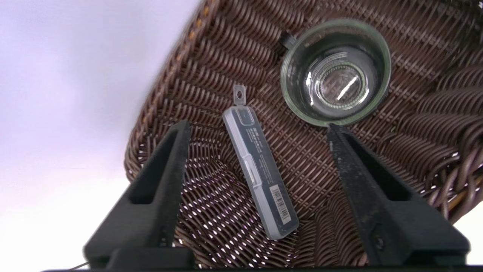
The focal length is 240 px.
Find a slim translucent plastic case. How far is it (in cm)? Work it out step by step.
Pixel: (259, 166)
Opposite edges: (233, 106), (286, 236)
Apparent size = √((286 − 233)² + (236 − 106)²) = 140 px
True size ≈ 13.0 cm
Depth = focal length × true size / apparent size = 240 × 13.0 / 140 = 22.3 cm
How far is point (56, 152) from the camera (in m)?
0.205
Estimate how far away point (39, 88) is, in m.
0.166
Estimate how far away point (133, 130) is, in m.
0.231
